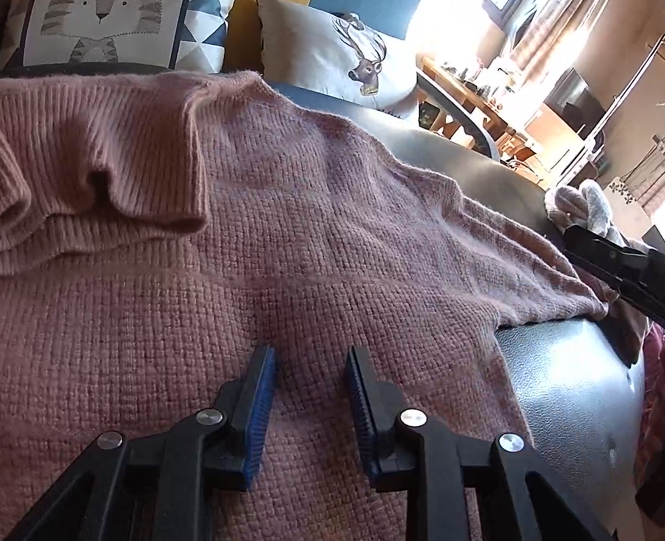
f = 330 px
How far back from the lens is the deer cushion at 344,45? Use a full sentence.
=> From where the picture was taken, the deer cushion at 344,45 is about 645mm away.
The spot at pixel 522,95 is how far from the camera? Use a full sentence.
=> The photo places the spot at pixel 522,95 at a depth of 1213mm.
Give the depth of the pink knitted sweater at 154,267 relative to the camera. Use a full sentence.
=> In this image, the depth of the pink knitted sweater at 154,267 is roughly 119mm.
Relative to the camera, is the spot at pixel 48,333 nearer than the cluttered wooden desk at 474,99?
=> Yes
